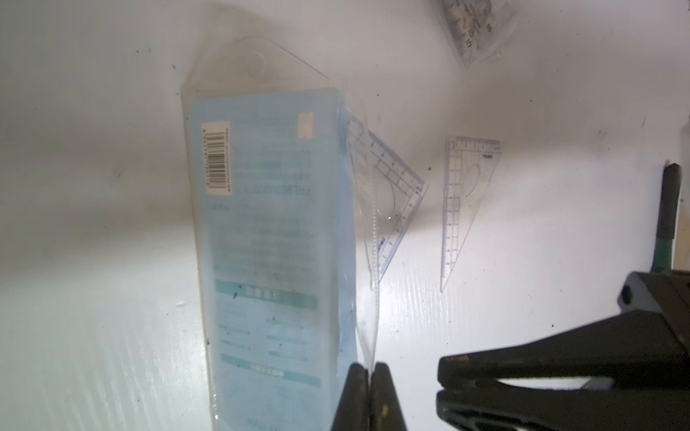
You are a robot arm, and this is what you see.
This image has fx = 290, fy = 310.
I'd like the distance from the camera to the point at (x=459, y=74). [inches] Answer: 8.3 inches or so.
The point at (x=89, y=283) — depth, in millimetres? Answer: The depth is 139 millimetres.
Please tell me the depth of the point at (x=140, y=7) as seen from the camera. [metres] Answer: I'd estimate 0.134 metres.
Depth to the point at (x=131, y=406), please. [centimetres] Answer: 15.1 centimetres from the camera.
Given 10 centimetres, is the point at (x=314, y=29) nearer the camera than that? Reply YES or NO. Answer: NO.
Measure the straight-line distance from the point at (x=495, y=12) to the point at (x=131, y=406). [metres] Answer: It's about 0.335 metres.
